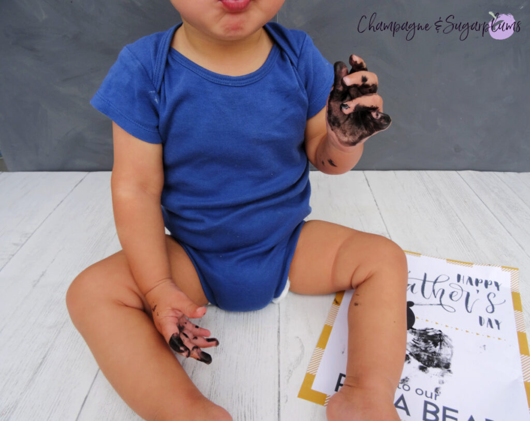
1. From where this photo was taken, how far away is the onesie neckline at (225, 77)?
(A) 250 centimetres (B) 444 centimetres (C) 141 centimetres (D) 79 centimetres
D
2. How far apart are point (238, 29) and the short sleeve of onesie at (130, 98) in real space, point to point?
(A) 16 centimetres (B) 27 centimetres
A
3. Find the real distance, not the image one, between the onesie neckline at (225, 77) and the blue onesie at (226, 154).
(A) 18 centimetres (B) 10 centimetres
B
